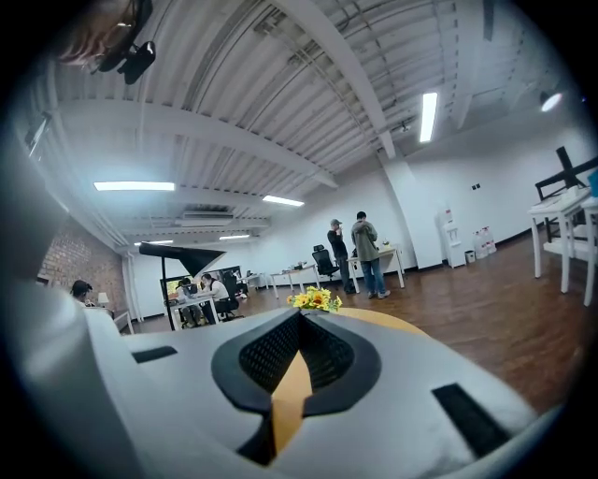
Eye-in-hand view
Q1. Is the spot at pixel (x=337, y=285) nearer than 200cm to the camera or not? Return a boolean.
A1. false

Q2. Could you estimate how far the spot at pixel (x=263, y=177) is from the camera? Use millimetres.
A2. 3092

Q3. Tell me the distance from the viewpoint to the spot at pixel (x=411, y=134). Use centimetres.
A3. 235.0

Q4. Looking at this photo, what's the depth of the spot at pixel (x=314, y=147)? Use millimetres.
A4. 2509

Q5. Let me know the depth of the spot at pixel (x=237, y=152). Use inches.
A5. 85.3

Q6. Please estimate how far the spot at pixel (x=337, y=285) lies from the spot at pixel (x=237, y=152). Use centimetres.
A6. 383.0

